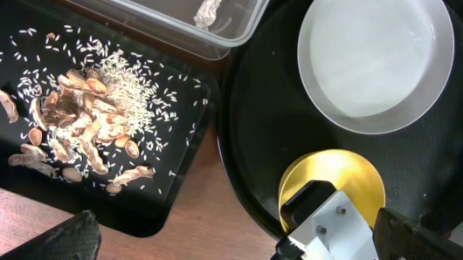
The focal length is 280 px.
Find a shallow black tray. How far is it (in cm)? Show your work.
Pixel: (132, 211)
Edges: (23, 195), (95, 22)
Size in the image = √((95 - 23)² + (195 - 22)²) = 187 px
Real size ≈ 19.5 cm
Depth = focal length · real size / size in the image = 280 · 19.5 / 187 = 29.2 cm
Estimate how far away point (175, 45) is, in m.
0.310
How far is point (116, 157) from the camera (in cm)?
31.6
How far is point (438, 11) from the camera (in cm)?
33.3
